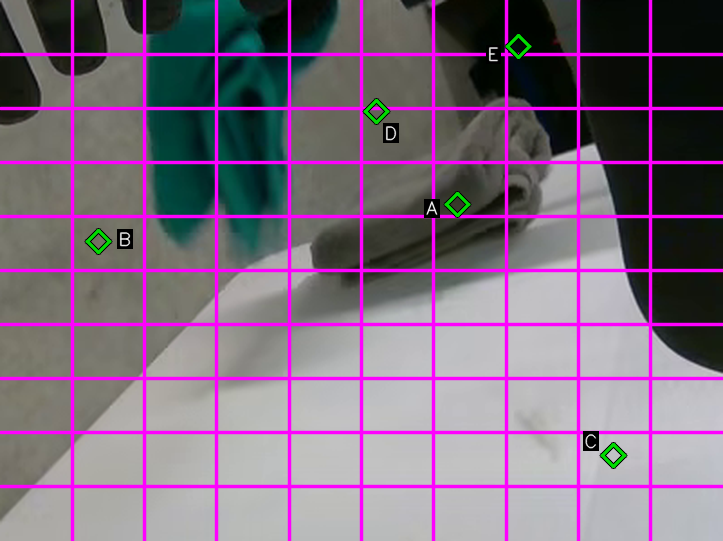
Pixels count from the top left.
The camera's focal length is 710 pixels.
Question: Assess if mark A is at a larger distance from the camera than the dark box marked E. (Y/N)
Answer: N

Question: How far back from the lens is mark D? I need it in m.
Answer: 1.392

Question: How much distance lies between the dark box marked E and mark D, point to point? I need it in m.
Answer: 0.613

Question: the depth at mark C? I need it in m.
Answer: 0.347

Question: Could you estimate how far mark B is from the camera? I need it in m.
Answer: 0.788

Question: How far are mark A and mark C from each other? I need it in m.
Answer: 0.296

